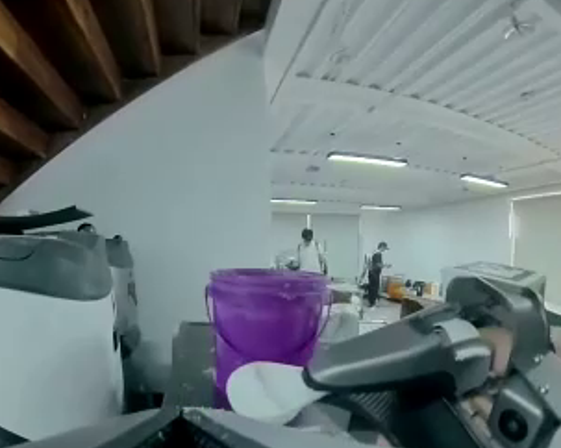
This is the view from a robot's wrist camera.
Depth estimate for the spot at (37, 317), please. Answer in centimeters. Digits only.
26.2
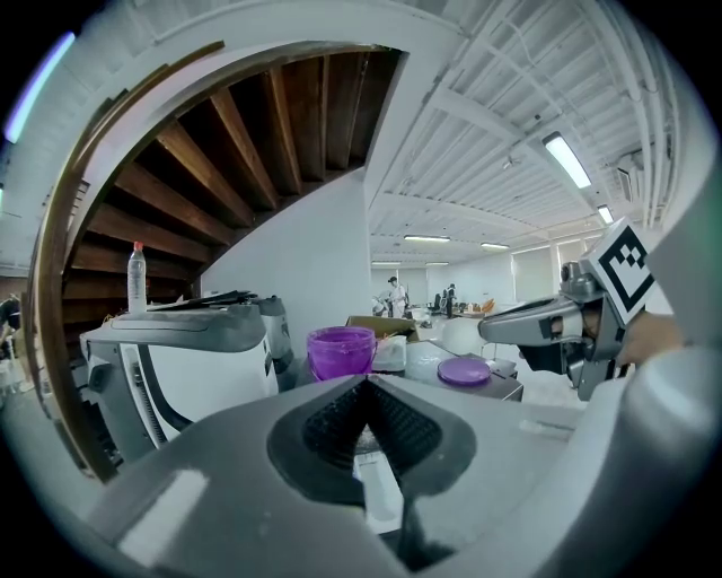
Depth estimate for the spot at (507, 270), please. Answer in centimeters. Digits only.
431.3
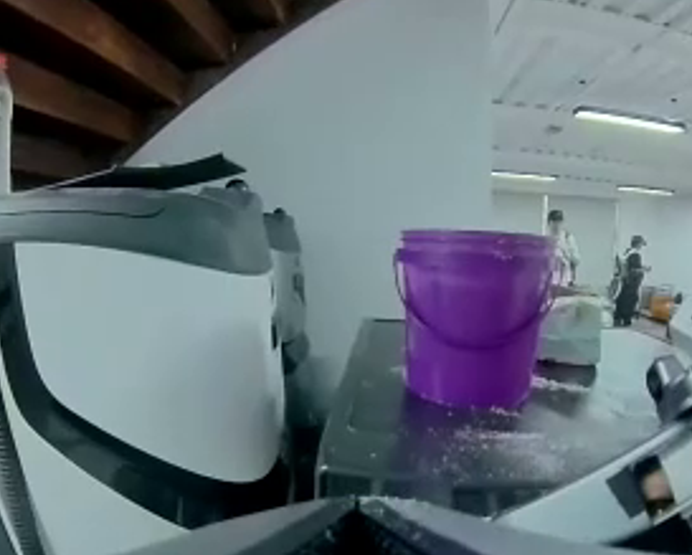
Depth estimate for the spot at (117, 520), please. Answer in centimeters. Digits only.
36.2
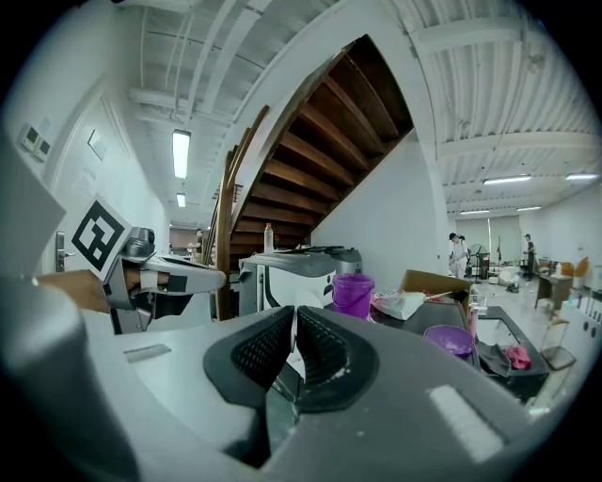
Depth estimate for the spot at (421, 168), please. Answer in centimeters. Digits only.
117.8
